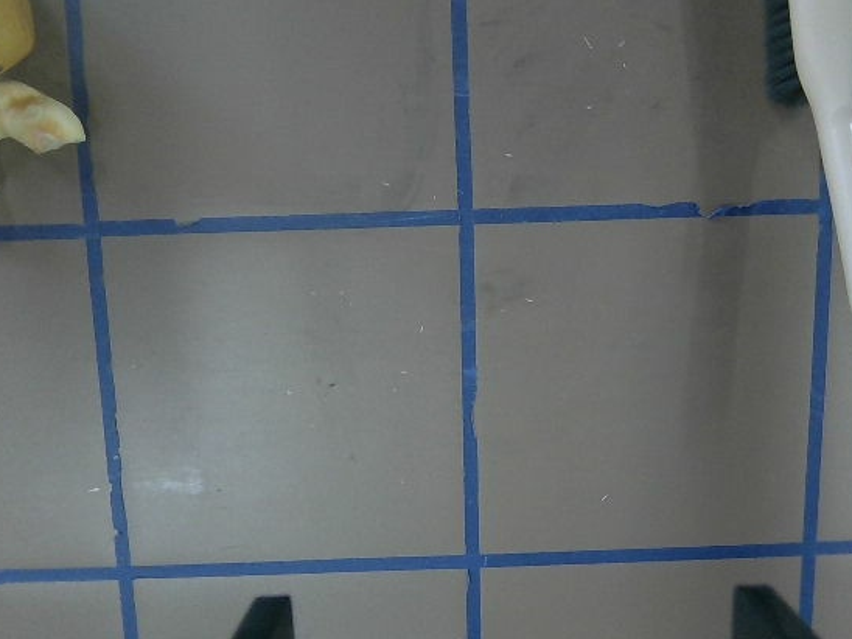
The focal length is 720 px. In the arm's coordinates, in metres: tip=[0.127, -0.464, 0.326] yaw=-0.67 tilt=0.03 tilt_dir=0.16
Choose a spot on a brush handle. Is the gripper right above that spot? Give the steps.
Brush handle: at (826, 14)
Going straight down, the gripper lands at: (466, 393)
Error right in the picture ≈ 0.206 m
Error up in the picture ≈ 0.221 m
Picture right, in the arm's axes = (cos(yaw), sin(yaw)) = (cos(-0.67), sin(-0.67)) = (0.784, -0.621)
Picture up, in the arm's axes = (-sin(yaw), cos(yaw)) = (0.621, 0.784)
Move = error right × picture right + error up × picture up = 0.206 × (0.784, -0.621) + 0.221 × (0.621, 0.784) = (0.299, 0.045) m
Target = tip + move = (0.127, -0.464) + (0.299, 0.045) = (0.426, -0.419) m
Distance to move = √(0.299² + 0.045²) = 0.302 m
Lined up (within 0.02 m)? 0.302 ≥ 0.02, so no
